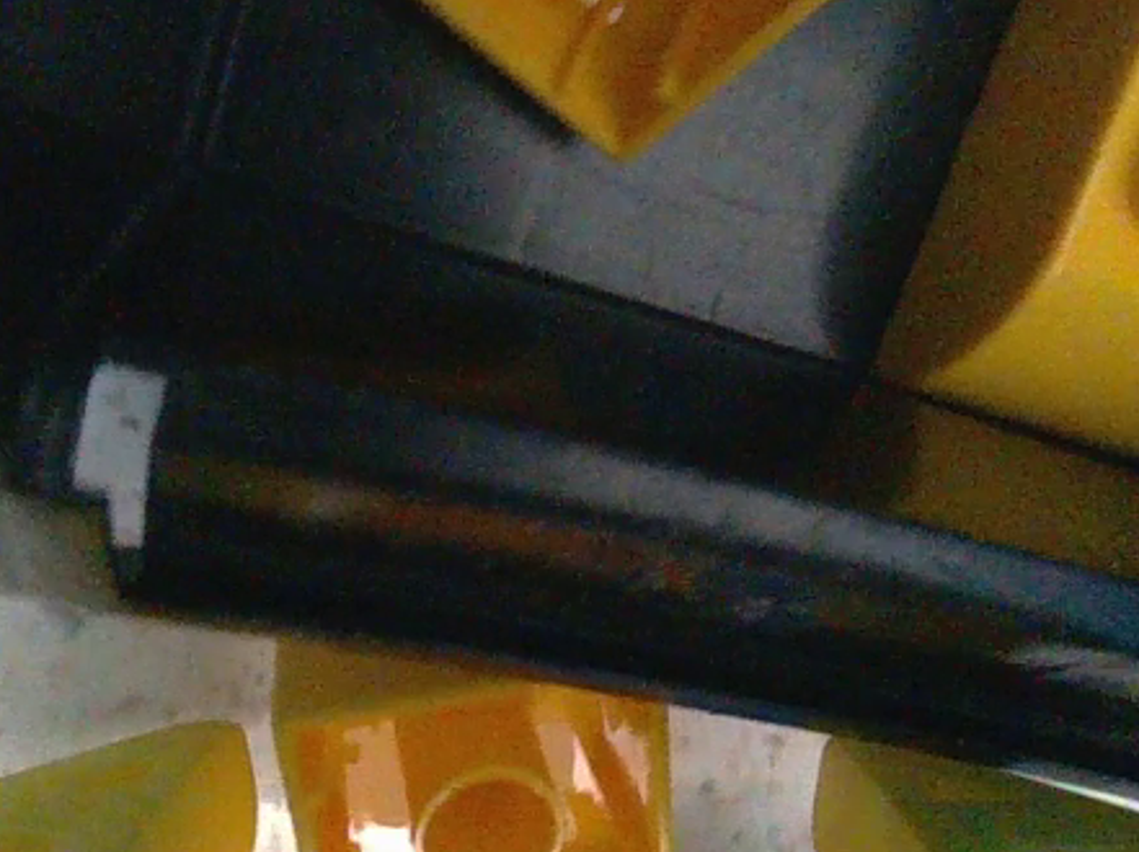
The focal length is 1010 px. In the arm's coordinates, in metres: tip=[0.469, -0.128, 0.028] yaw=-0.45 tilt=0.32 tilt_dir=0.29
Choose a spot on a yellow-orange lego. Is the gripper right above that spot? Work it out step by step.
Yellow-orange lego: pixel (1129, 274)
Where the gripper would land: (532, 783)
Gap right in the image ≈ 0.044 m
Gap up in the image ≈ 0.047 m
Image right, in the arm's axes = (cos(yaw), sin(yaw)) = (cos(-0.45), sin(-0.45)) = (0.900, -0.435)
Image up, in the arm's axes = (-sin(yaw), cos(yaw)) = (0.435, 0.900)
Move = gap right × image right + gap up × image up = 0.044 × (0.900, -0.435) + 0.047 × (0.435, 0.900) = (0.060, 0.023) m
New position = tip + move = (0.469, -0.128) + (0.060, 0.023) = (0.529, -0.105) m
Length of the move = √(0.060² + 0.023²) = 0.064 m
Lined up (within 0.02 m)? 0.064 ≥ 0.02, so no
